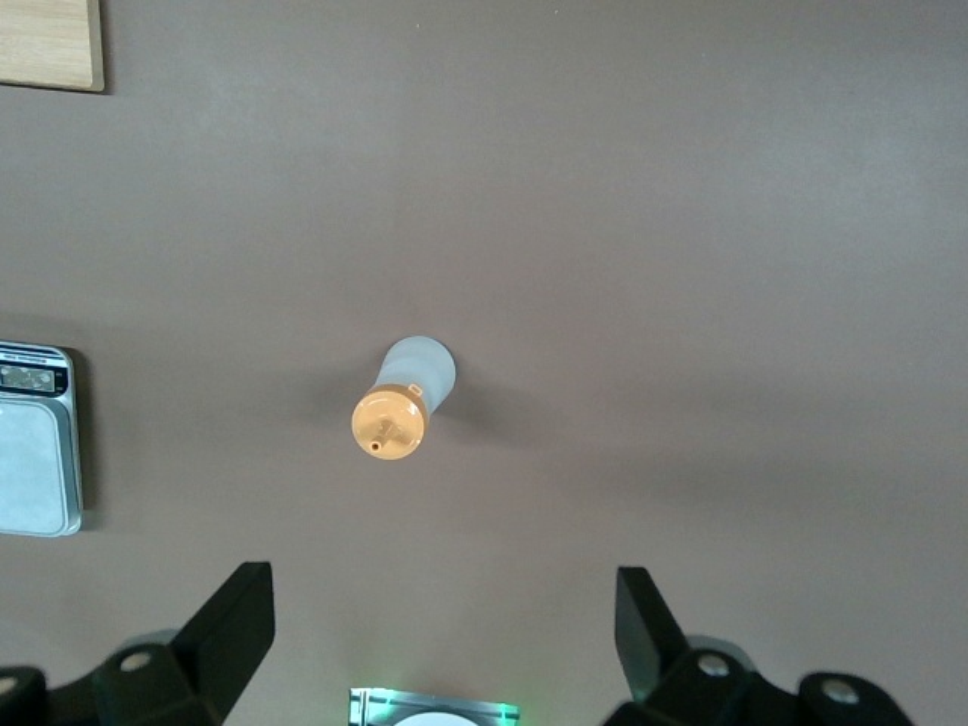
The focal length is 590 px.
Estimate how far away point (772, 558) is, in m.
0.608
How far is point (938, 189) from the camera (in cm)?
51.5
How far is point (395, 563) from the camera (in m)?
0.627
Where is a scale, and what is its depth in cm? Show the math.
Pixel: (41, 502)
Opposite edges: (40, 347), (40, 536)
Size in pixels = 536 - 347 = 189 px
Actual size ≈ 19.6 cm
Depth = focal length · actual size / size in pixels = 590 · 19.6 / 189 = 61.2 cm
